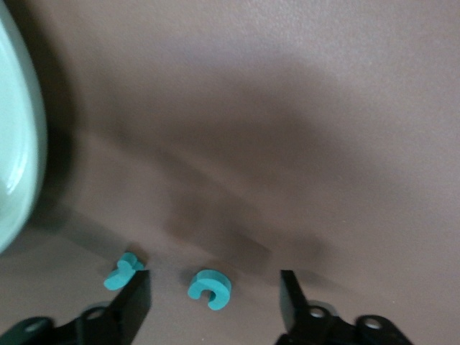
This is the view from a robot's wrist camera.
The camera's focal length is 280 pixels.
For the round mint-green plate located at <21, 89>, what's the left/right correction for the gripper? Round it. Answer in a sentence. Seen from the wrist camera, the round mint-green plate located at <21, 89> is offset from the fingertips by 7 centimetres to the left.
